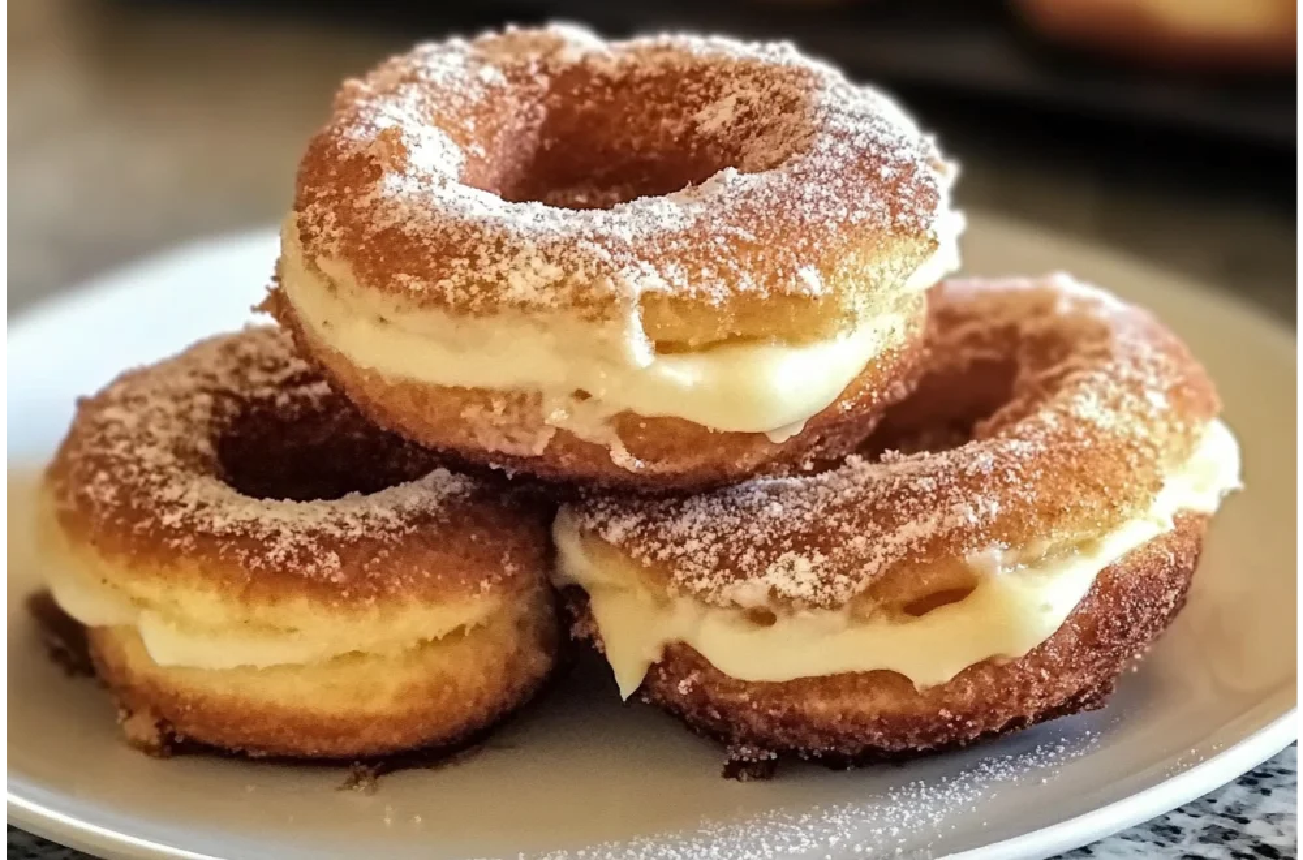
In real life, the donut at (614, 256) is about 86 mm long.
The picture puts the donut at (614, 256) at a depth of 266 mm.
